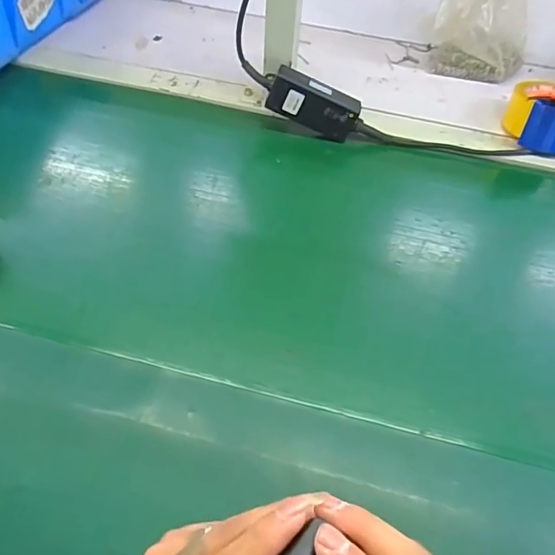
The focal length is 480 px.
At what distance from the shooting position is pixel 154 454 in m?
0.375

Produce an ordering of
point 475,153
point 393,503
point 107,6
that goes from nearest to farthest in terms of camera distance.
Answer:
1. point 393,503
2. point 475,153
3. point 107,6

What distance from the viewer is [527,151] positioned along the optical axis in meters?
0.635

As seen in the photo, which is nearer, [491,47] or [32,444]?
[32,444]

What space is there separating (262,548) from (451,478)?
0.748 ft

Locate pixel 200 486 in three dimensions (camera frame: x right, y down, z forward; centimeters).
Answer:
(-5.9, 16.0, 37.0)

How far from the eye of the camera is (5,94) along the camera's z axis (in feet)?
2.328

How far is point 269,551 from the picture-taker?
7.99 inches

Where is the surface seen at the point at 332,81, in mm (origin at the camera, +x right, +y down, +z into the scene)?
(86, -307, 753)

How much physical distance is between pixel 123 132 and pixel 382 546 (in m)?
0.708

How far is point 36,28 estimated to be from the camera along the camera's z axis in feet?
2.432

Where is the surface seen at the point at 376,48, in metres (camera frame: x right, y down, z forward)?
(0.167, -0.385, 0.810)

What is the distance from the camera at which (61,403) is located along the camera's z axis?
0.379 m

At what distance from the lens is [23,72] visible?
2.340 ft

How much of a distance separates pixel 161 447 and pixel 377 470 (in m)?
0.169

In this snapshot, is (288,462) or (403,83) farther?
(403,83)

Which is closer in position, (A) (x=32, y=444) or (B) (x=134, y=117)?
(A) (x=32, y=444)

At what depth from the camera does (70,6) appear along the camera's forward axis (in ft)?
2.609

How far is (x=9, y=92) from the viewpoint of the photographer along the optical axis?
28.00 inches

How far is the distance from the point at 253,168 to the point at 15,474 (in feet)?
1.635

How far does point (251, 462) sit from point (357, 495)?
84 millimetres

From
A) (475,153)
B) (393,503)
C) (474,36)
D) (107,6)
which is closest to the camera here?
(393,503)

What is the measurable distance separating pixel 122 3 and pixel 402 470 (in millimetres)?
895
